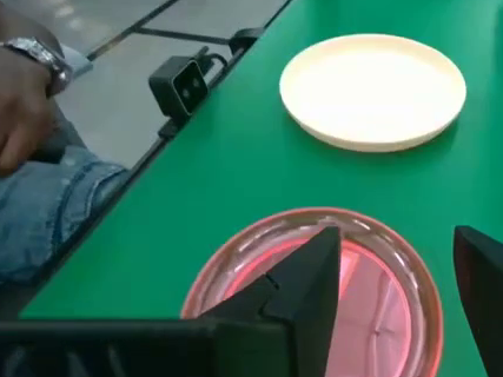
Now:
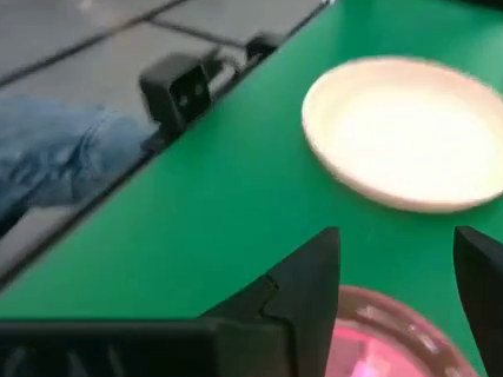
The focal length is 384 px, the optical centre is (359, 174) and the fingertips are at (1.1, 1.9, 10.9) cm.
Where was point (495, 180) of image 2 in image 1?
[443, 116]
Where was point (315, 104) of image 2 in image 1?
[289, 82]
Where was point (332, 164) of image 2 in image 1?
[310, 126]
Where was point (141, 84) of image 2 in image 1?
[150, 84]
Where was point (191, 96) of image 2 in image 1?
[191, 88]
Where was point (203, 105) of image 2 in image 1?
[201, 95]
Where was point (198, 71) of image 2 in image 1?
[194, 66]
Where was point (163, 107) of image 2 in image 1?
[170, 100]
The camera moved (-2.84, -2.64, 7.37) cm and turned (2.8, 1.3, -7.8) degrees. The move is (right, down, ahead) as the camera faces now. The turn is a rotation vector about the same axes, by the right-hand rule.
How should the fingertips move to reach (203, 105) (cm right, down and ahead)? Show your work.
In image 1: (201, 95)
Lens distortion: small
Without the rotation = (201, 95) rotated by (-2.8, -1.3, 7.8) degrees = (203, 92)
Shift in y = 92 - 105 = -13 px
Pixels from centre = 92 - 174 = -82 px
Depth = (focal length * move down - pixels from centre * move ahead) / shift = (384 * (-2.64) - (-82) * 7.37) / (-13) = (-1013.76 - (-604.34)) / (-13) = -409.42 / (-13) = 31.5 cm
Right of the camera: about -12.9 cm
Down from the camera: about -5.8 cm
Offset = (right, down, depth) - fingertips = (-12.9, -5.8, 31.5) - (1.1, 1.9, 10.9) = (-14.0, -7.7, 20.6) cm
If I closed now, would that point be between the fingertips? no
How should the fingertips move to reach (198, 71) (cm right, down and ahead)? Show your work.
In image 1: (194, 66)
Lens distortion: small
Without the rotation = (194, 66) rotated by (-2.8, -1.3, 7.8) degrees = (201, 63)
Shift in y = 63 - 71 = -8 px, too small to triangulate
Depth: about 30.4 cm
Right of the camera: about -12.8 cm
Down from the camera: about -8.3 cm
Offset = (right, down, depth) - fingertips = (-12.8, -8.3, 30.4) - (1.1, 1.9, 10.9) = (-13.9, -10.2, 19.5) cm
If I closed now, would that point be between the fingertips? no
